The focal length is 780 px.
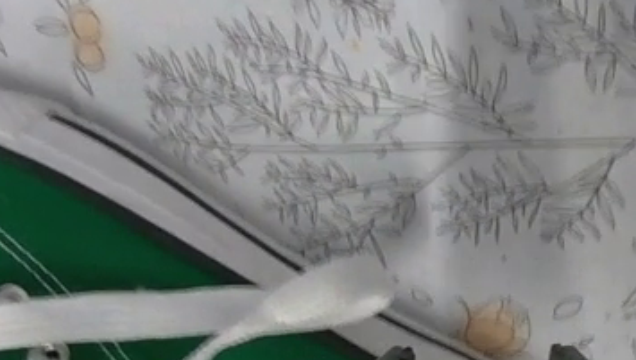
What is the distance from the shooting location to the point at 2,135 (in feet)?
0.728

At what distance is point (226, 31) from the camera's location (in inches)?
8.31

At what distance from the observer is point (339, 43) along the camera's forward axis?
19.7 centimetres

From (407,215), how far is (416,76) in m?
0.036

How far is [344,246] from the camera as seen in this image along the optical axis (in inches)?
8.38

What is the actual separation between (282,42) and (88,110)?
0.067 meters

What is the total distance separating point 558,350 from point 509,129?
61 mm

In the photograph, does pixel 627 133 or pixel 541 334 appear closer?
pixel 627 133

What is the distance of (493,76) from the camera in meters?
0.181

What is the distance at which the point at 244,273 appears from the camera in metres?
0.205

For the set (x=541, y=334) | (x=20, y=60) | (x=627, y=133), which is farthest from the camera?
(x=20, y=60)

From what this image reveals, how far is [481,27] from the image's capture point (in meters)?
0.179

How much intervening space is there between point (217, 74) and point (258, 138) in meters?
0.019

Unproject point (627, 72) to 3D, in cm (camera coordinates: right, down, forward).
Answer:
(6.9, -2.4, 16.6)

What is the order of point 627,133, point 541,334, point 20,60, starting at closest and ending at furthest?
point 627,133
point 541,334
point 20,60

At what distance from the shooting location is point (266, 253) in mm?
214

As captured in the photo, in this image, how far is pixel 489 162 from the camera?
187 millimetres

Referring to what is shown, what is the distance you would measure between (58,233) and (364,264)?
0.264ft

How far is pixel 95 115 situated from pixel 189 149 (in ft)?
0.099

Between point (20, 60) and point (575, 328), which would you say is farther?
point (20, 60)

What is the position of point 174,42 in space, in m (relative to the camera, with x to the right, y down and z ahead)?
(-0.035, -0.035, 0.219)

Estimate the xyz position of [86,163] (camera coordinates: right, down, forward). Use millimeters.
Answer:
(-57, -3, 217)
